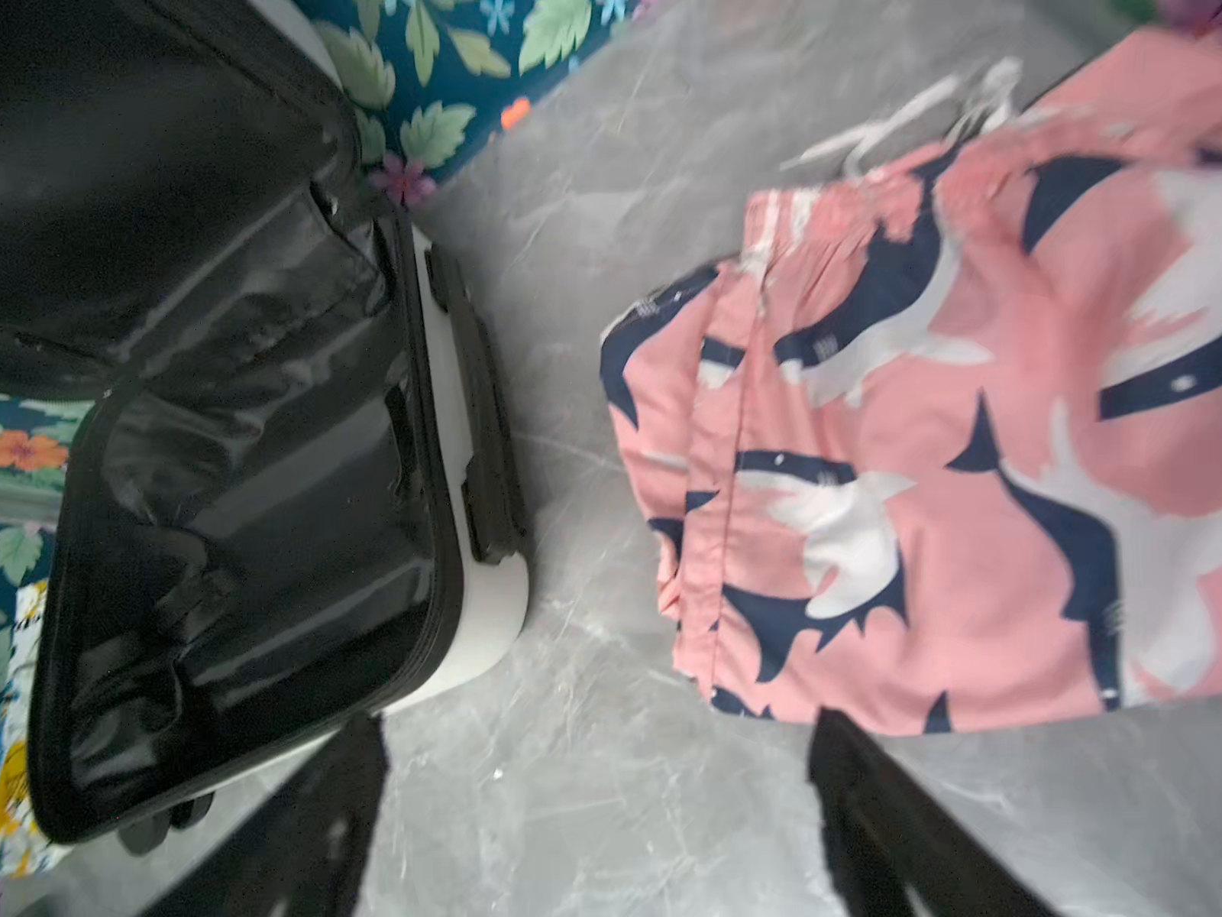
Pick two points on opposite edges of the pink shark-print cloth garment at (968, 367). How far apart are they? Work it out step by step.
Real size: about 25.0 cm
Opposite edges: (932, 146), (1026, 723)
Size in the image = sqrt((1026 - 932)^2 + (723 - 146)^2) = 585 px
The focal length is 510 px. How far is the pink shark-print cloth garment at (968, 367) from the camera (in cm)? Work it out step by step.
Distance from the camera = focal length * real size / size in the image = 510 * 25.0 / 585 = 21.8 cm
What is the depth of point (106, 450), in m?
0.450
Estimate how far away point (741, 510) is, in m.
0.272
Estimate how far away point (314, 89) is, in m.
0.322
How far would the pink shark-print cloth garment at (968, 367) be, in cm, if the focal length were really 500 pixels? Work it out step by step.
Distance from the camera = focal length * real size / size in the image = 500 * 25.0 / 585 = 21.4 cm
